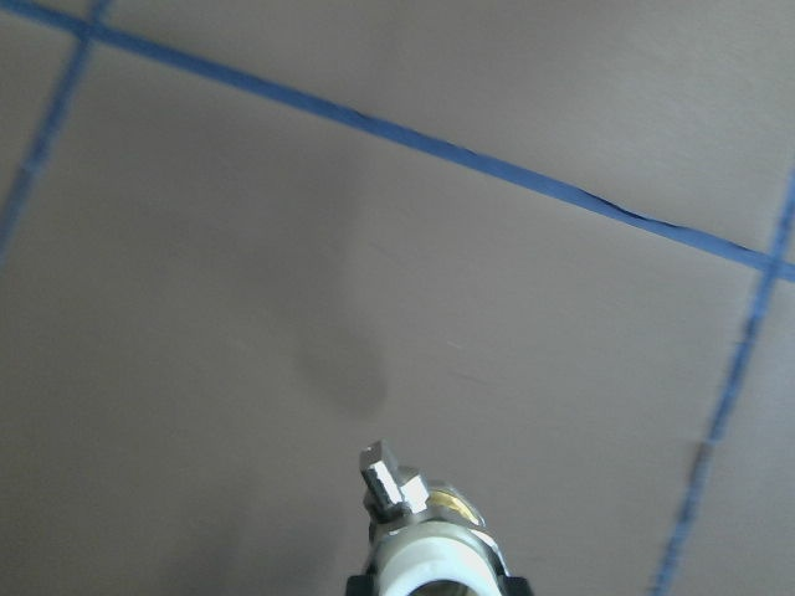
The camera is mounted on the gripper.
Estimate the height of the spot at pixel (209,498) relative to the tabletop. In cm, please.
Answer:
Approx. 0cm.
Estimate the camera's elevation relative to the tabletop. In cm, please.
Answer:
Approx. 32cm.
